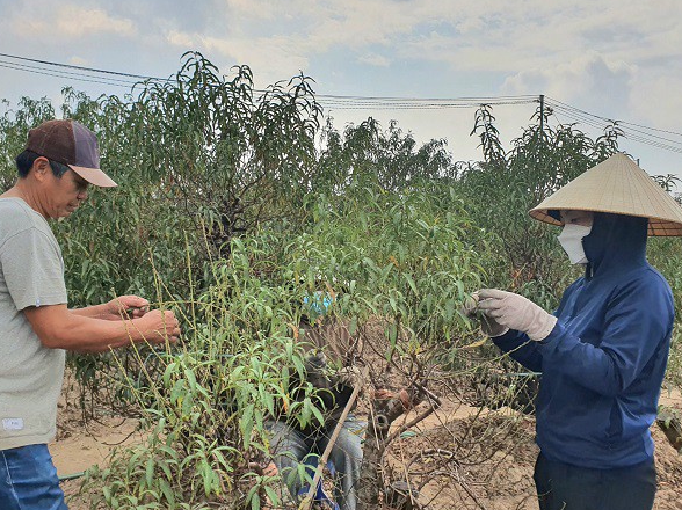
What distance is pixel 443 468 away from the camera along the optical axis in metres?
2.33

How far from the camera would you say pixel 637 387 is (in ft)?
7.51

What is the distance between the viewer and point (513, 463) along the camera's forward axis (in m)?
5.28

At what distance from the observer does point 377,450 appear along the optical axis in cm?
236

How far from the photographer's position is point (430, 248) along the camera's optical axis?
2.33 metres

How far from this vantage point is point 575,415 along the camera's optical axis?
234 centimetres

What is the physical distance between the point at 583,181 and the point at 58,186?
183cm

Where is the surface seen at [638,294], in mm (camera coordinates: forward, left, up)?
(2219, -953, -128)

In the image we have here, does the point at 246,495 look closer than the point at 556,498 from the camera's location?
Yes

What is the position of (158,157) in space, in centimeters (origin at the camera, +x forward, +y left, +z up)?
(395, 108, 58)

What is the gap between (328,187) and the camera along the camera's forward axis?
4129mm

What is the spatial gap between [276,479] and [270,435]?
0.68 feet

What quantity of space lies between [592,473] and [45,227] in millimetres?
1941

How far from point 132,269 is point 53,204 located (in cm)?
187

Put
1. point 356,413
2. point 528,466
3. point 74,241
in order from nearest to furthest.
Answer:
point 356,413 → point 74,241 → point 528,466

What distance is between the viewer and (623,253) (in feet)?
7.78

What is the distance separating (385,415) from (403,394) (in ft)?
0.38

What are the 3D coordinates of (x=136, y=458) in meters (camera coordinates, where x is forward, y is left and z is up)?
(1.87, 0.57, -0.56)

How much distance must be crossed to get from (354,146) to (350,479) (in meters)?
2.64

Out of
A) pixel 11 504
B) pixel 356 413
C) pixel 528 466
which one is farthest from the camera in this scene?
pixel 528 466

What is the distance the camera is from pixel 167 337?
2101 millimetres

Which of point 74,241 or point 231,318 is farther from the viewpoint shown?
point 74,241

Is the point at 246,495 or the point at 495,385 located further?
the point at 495,385
